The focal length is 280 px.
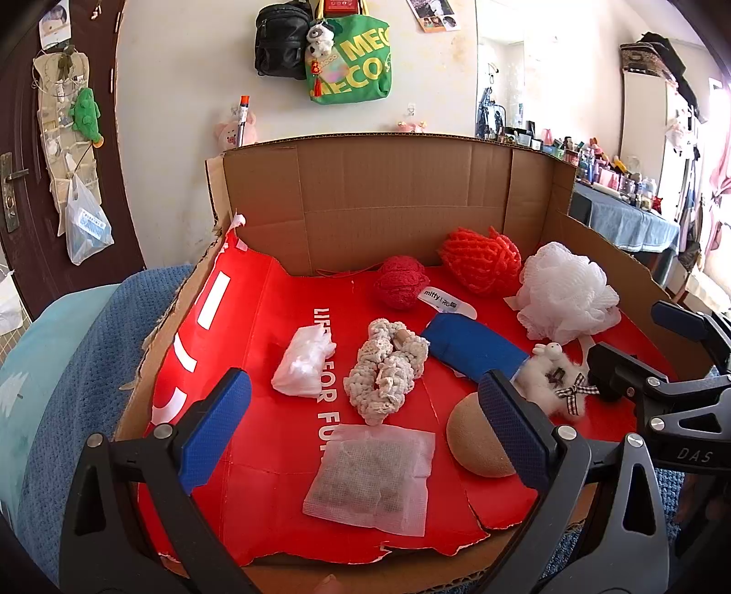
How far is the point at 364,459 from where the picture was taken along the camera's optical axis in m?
0.12

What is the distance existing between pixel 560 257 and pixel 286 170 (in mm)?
241

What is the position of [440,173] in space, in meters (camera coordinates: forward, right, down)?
(0.243, 0.074, -0.111)

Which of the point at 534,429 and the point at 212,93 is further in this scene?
the point at 212,93

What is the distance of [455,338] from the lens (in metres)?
0.18

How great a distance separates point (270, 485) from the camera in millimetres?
111

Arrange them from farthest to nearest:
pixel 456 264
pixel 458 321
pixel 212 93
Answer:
pixel 212 93, pixel 456 264, pixel 458 321

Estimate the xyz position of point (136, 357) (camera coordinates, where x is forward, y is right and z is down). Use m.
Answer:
(0.178, -0.193, 0.056)

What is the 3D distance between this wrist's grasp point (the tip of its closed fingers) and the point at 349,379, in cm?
3.2

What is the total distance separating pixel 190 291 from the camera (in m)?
0.15

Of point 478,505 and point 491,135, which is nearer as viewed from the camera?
point 478,505

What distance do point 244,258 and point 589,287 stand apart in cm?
28.7

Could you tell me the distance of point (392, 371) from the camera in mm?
142

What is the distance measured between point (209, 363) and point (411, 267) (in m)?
0.17

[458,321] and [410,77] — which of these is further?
[410,77]

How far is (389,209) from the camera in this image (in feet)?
0.84

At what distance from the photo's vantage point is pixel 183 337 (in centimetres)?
13.6

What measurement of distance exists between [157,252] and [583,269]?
1626mm

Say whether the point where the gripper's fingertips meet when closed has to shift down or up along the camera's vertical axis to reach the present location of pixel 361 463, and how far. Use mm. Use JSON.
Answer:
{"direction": "down", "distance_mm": 48}

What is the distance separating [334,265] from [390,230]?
6.5 cm

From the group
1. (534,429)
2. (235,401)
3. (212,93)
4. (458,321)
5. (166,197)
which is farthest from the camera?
(166,197)

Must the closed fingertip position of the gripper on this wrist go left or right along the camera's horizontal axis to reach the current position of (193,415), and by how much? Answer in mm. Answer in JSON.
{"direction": "left", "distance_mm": 54}

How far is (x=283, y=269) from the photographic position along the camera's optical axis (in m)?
0.27

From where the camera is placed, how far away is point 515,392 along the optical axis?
0.276 ft

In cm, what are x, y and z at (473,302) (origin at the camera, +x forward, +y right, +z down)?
(24.5, 10.2, 0.9)

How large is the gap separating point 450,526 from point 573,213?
101.2cm

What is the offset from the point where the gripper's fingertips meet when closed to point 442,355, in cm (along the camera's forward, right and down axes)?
(5.0, 5.4, 0.8)
